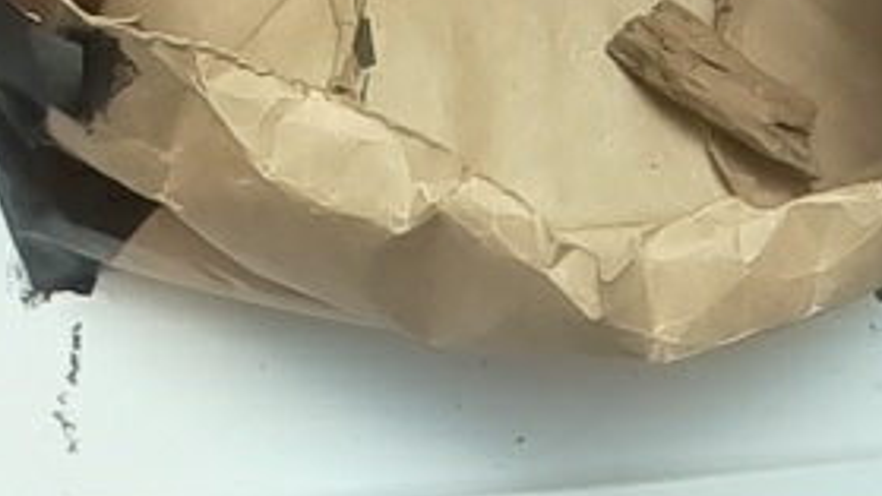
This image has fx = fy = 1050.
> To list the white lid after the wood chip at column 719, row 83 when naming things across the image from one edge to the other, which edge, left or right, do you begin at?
Right
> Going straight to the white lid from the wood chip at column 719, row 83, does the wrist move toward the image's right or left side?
Left
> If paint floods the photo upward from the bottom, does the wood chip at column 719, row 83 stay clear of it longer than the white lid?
Yes
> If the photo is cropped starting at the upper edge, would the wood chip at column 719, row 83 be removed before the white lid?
Yes
